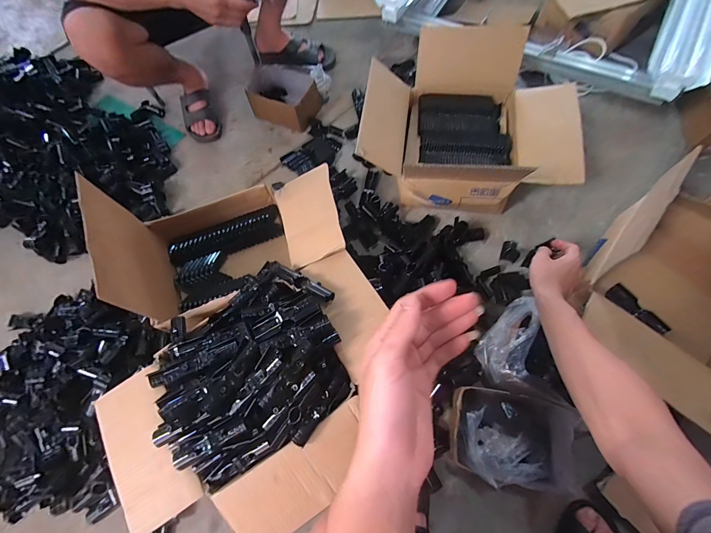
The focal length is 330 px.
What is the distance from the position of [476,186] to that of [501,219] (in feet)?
0.51

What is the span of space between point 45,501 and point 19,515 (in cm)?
5.5

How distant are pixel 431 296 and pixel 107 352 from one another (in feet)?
2.58

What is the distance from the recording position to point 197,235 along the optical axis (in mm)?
869

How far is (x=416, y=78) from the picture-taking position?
900 millimetres

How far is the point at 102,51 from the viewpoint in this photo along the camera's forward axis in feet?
2.28

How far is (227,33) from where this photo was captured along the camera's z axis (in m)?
1.17

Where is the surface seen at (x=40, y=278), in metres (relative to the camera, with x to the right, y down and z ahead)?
(-0.865, 0.034, 0.898)

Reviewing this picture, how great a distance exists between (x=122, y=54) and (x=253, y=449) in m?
0.87

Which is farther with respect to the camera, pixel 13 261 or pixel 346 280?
pixel 13 261

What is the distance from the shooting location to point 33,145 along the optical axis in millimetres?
1026

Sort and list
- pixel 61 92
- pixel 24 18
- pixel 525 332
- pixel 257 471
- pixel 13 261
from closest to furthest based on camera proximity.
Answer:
pixel 257 471
pixel 525 332
pixel 13 261
pixel 61 92
pixel 24 18

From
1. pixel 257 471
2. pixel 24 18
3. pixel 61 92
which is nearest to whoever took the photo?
pixel 257 471

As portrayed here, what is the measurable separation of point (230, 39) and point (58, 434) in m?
1.28

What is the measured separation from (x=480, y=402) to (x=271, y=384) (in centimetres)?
42.6

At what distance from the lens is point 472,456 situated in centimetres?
58.8

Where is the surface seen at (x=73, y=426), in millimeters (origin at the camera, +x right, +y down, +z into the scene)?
(-579, 330, 673)

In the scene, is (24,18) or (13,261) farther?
(24,18)

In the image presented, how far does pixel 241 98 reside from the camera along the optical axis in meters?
1.12

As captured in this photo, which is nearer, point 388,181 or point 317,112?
point 388,181

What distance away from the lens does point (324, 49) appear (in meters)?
1.12

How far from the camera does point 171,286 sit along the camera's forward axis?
0.82 metres

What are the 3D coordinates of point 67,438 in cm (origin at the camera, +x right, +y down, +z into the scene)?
(-58.9, 35.2, 66.9)
